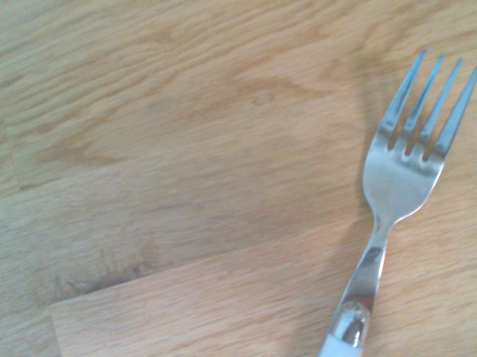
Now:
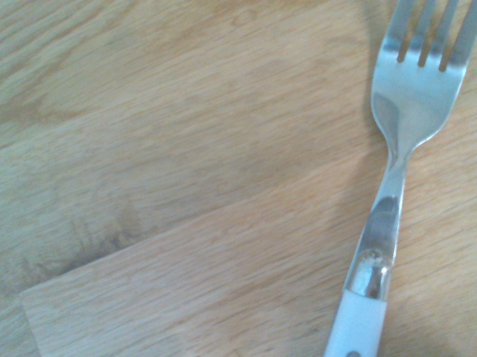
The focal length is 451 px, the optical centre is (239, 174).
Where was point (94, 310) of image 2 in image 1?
[112, 327]
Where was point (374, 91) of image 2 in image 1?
[366, 170]
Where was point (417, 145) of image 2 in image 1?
[399, 219]
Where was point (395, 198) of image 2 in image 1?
[377, 261]
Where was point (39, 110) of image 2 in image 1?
[85, 153]
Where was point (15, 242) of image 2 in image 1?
[51, 262]
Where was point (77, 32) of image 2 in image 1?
[124, 91]
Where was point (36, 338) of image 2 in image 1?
[61, 346]
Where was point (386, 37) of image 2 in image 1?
[379, 129]
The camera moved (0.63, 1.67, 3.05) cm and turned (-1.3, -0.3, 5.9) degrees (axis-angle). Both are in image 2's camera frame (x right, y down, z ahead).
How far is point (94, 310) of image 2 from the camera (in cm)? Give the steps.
Same point in image 1: (112, 327)
Lens distortion: small
Corrected for the turn = (112, 327) rotated by (1.3, 0.3, -5.9) degrees = (131, 327)
Parallax in x = 131 - 94 = 37 px
Pixels from centre = 131 - 239 = -108 px
Depth = (focal length · move right - pixels from centre · move ahead) / parallax = (451 · 0.63 - (-108) · 3.05) / 37 = (284.13 - (-329.4)) / 37 = 613.53 / 37 = 16.6 cm
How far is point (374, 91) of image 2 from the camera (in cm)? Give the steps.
Same point in image 1: (366, 170)
Lens distortion: small
Corrected for the turn = (366, 170) rotated by (1.3, 0.3, -5.9) degrees = (367, 147)
Parallax in y = 147 - 91 = 56 px
Pixels from centre = 147 - 174 = -27 px
Depth = (focal length · move down - pixels from centre · move ahead) / parallax = (451 · 1.67 - (-27) · 3.05) / 56 = (753.17 - (-82.35)) / 56 = 835.52 / 56 = 14.9 cm
